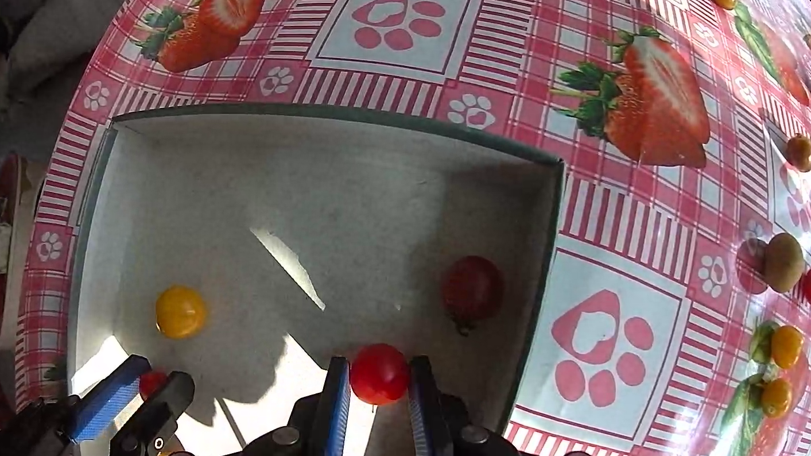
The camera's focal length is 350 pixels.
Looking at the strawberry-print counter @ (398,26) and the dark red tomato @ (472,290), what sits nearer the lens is the dark red tomato.
